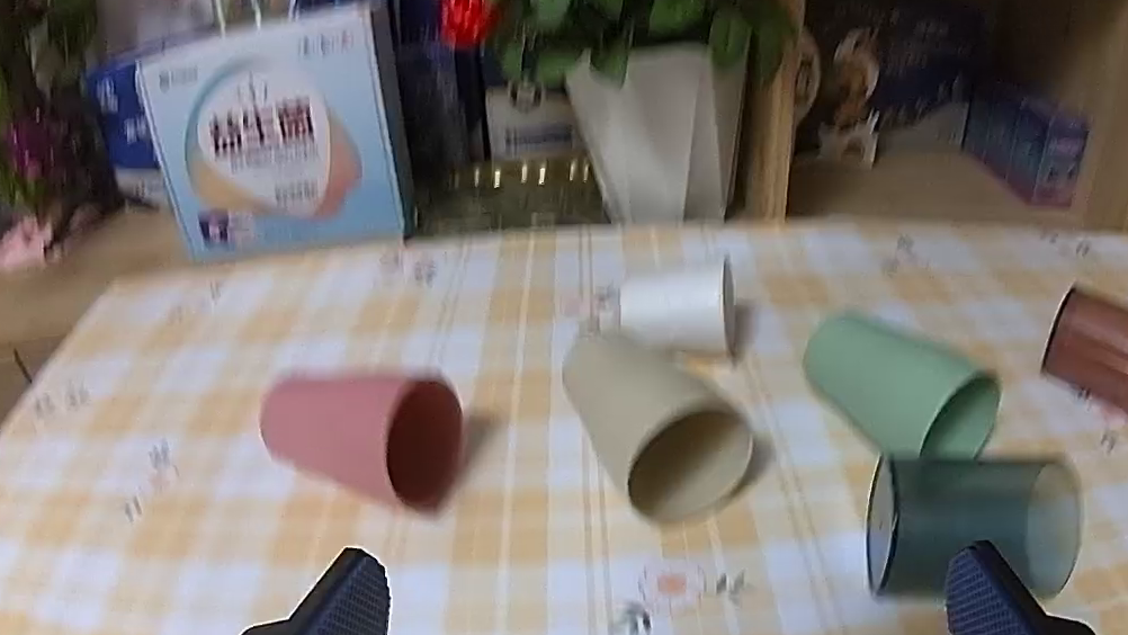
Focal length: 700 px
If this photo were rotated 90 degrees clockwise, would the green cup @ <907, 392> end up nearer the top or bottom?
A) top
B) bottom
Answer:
B)
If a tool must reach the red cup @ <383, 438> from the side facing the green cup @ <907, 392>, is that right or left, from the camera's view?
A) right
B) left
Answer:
A)
